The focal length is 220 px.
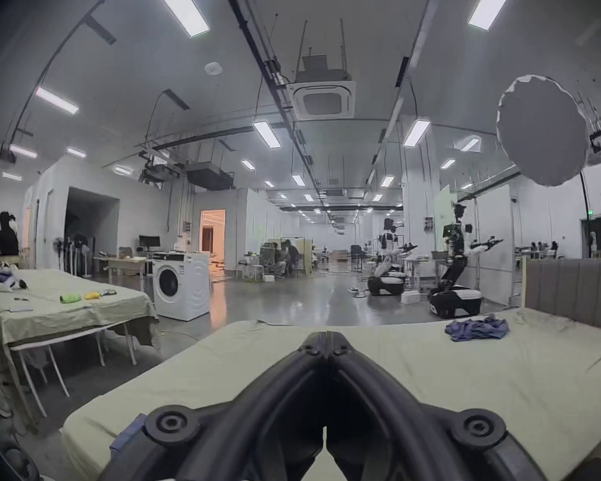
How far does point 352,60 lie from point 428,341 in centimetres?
565.6

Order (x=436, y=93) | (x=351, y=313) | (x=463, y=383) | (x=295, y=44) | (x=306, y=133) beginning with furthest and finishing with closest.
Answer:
(x=306, y=133) > (x=436, y=93) > (x=295, y=44) > (x=351, y=313) > (x=463, y=383)

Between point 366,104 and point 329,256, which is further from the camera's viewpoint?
point 329,256

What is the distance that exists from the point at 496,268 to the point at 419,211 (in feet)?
12.307

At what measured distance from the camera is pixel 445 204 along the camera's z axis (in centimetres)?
362.5

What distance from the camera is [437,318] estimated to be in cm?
237.8

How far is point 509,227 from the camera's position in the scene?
2111 mm

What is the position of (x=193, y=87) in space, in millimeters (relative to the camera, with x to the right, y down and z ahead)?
(-3087, -4186, 4825)

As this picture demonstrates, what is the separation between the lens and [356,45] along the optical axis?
3.508 metres

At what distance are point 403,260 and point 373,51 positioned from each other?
4.651 meters

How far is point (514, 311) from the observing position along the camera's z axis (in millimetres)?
938

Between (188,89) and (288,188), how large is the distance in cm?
516.5

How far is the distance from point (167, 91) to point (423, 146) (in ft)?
26.129

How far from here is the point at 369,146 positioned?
762.4 cm

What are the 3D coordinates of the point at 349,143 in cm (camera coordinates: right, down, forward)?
(175.1, -362.4, 763.8)

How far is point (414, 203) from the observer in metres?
6.019

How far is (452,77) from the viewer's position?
3.642 m

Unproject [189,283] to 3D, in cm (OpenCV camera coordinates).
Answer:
(-138.1, 52.8, 252.7)

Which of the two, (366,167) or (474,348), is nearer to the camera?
(474,348)

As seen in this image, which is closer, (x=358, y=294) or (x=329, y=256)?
(x=358, y=294)

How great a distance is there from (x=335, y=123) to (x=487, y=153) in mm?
6182

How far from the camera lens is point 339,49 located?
3.691m

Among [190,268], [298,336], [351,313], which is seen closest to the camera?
[298,336]
